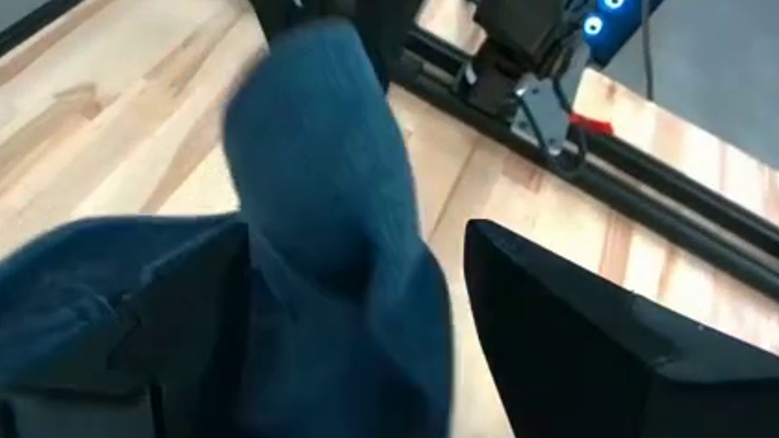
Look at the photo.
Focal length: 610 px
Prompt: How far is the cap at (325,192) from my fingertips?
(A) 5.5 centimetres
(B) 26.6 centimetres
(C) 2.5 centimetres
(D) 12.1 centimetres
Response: C

